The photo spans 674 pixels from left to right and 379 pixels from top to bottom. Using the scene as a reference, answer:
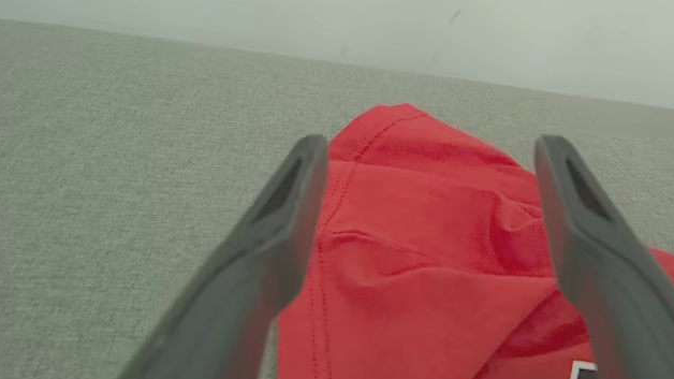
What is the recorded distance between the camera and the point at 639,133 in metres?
0.392

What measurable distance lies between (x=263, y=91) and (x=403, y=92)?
3.98 inches

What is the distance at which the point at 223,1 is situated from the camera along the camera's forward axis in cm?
54.5

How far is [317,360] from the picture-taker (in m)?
0.194

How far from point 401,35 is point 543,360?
1.476ft

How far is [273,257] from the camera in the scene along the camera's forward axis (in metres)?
0.083

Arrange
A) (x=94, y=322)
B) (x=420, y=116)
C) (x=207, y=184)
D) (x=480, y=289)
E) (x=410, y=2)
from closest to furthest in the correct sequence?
(x=480, y=289) → (x=94, y=322) → (x=207, y=184) → (x=420, y=116) → (x=410, y=2)

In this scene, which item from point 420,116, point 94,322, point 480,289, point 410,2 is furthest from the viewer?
point 410,2

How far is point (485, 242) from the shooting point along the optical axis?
0.781 feet

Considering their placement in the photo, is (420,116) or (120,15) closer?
(420,116)

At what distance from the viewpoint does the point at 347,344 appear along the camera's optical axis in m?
0.197

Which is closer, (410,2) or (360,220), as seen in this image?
(360,220)

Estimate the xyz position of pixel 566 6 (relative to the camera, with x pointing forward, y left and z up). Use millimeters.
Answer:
(548, -261, 206)

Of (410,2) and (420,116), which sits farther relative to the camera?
(410,2)

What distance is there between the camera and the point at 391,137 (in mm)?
280

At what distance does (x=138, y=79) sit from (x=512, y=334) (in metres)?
0.269

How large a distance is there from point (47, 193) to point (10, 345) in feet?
0.247

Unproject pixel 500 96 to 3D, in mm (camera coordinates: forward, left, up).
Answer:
(410, -133, 75)

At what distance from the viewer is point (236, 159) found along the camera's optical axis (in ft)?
0.944

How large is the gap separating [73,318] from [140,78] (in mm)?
175

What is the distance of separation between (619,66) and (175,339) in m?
0.667

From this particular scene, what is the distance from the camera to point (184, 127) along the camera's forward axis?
1.005 feet

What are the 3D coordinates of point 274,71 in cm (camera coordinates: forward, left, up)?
(38.1, 4.5, 8.5)
